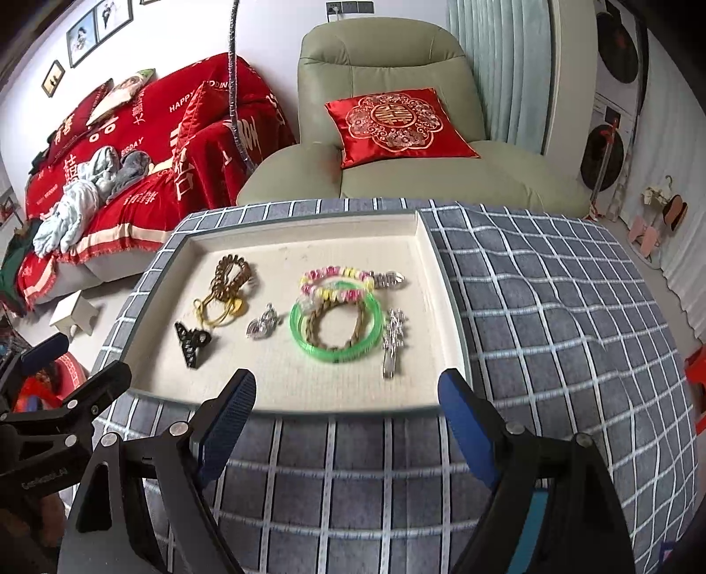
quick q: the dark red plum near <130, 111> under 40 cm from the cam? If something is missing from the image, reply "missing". missing
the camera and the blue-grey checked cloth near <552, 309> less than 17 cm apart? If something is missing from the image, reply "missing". No
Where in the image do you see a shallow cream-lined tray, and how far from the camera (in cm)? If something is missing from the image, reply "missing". <424, 247>, 26.9 cm
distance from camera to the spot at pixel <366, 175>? Close to 64.3 cm.
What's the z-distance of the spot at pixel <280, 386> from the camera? 19.7 cm.
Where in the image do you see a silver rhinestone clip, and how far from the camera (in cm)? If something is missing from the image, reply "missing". <393, 345>, 20.7 cm
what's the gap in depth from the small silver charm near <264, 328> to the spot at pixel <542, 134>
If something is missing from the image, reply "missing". Roughly 47.5 cm farther from the camera.
